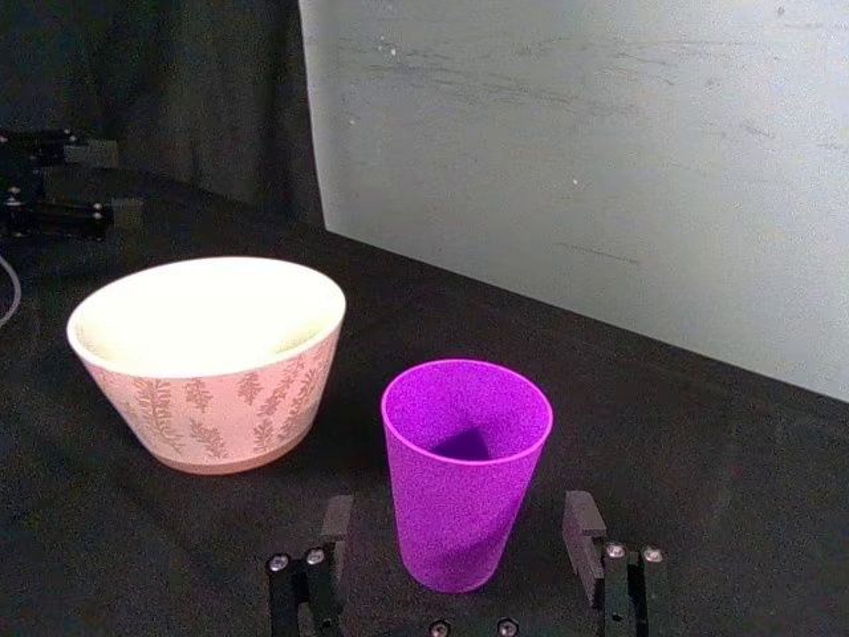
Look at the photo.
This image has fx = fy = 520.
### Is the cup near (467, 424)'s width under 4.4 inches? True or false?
true

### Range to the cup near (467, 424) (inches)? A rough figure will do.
9 inches

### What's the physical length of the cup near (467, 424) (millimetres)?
96 millimetres

